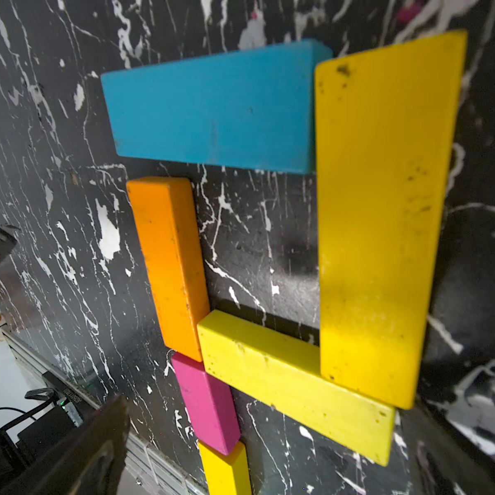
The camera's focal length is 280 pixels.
Aligning the TCP with the orange block @ column 161, row 196 requires a shift to the left.
The arm's lateral step to align the jaws with the magenta block @ column 205, row 392 is 35 millimetres to the left.
The separation between the fingertips and the yellow block @ column 387, row 93 measures 93 millimetres.
In the pointing direction, the distance still to close between the jaws and the orange block @ column 161, row 196 is 50 millimetres.
Ignoring sideways offset, the magenta block @ column 205, row 392 is ahead of the fingertips along the gripper's pointing direction by 41 millimetres.
